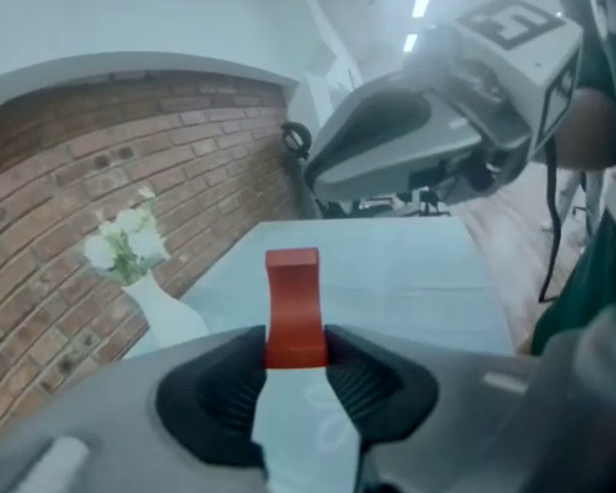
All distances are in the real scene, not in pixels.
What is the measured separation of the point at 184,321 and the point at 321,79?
1692 millimetres

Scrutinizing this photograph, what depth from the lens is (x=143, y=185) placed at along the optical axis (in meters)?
0.40

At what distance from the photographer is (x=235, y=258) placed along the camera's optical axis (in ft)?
2.09

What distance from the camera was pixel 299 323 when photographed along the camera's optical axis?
0.342 feet

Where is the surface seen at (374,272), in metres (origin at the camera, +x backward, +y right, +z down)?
(-0.442, 0.157, 0.063)

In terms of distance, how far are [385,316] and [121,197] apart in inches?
26.98

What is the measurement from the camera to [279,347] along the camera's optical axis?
0.306 ft

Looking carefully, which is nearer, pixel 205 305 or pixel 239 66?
pixel 205 305

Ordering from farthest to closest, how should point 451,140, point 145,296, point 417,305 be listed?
point 417,305, point 145,296, point 451,140

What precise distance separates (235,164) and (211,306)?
1.924 ft

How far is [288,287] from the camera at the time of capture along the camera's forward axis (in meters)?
0.11

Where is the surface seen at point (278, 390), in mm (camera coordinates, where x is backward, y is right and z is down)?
(-266, -43, 235)

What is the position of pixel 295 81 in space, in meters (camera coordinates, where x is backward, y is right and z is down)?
(-0.933, -0.053, -1.027)

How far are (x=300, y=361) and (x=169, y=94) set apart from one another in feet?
2.58

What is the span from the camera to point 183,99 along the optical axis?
46.1 centimetres

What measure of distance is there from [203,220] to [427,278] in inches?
27.13

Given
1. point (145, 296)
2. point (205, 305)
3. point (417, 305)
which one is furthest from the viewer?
point (205, 305)

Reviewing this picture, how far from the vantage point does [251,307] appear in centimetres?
43.1

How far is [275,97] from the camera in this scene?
964mm

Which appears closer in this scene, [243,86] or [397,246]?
[397,246]

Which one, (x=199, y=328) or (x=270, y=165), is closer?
(x=199, y=328)

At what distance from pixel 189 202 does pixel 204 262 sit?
0.715ft

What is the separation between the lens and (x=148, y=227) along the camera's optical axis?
0.24 m
